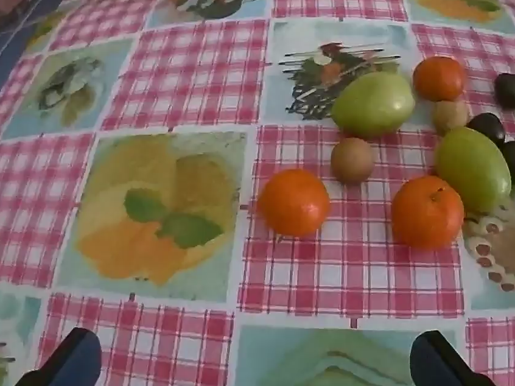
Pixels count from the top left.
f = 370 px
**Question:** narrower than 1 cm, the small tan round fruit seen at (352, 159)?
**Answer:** no

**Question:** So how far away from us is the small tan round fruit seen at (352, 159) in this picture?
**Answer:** approximately 19.9 cm

